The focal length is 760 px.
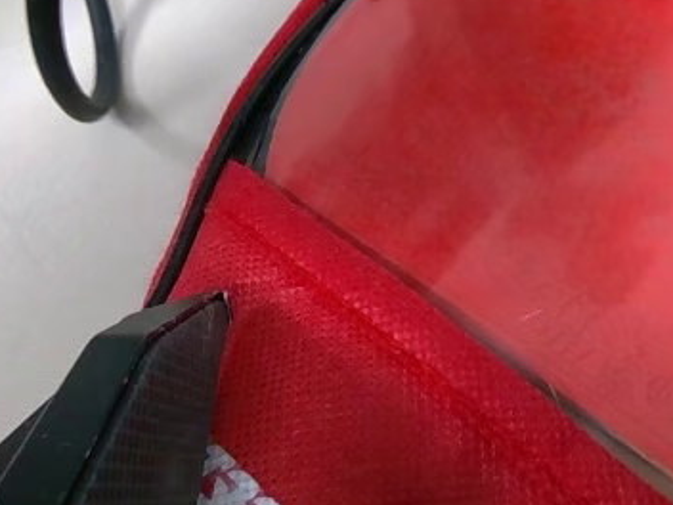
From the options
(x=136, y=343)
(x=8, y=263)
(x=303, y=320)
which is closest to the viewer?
(x=136, y=343)

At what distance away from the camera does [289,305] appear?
0.364 ft

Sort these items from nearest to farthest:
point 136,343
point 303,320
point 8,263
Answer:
point 136,343 < point 303,320 < point 8,263

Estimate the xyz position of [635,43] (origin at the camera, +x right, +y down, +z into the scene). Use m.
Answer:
(0.047, -0.033, 0.114)

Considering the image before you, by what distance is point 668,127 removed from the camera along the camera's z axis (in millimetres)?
108

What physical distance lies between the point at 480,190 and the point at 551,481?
43 millimetres

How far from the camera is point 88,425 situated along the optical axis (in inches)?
2.72

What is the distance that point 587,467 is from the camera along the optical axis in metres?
0.089

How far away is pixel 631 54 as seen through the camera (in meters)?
0.114

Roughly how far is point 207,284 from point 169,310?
2.9 cm

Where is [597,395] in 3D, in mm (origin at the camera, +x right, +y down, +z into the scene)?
(36, 19, 101)

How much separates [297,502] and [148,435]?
0.096ft

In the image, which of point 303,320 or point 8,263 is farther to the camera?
point 8,263

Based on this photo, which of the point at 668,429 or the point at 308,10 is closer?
the point at 668,429

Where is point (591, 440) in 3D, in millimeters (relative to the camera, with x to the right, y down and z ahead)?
(32, 23, 92)

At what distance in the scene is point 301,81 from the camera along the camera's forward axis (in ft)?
0.444

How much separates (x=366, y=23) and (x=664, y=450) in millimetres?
86

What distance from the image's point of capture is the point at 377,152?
11.8 centimetres

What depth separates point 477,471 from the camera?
9.2cm

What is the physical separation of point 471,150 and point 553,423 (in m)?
0.043

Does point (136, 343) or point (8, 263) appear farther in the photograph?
point (8, 263)

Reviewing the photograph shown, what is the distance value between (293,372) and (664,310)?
0.052m

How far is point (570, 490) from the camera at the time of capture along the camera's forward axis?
0.288 feet
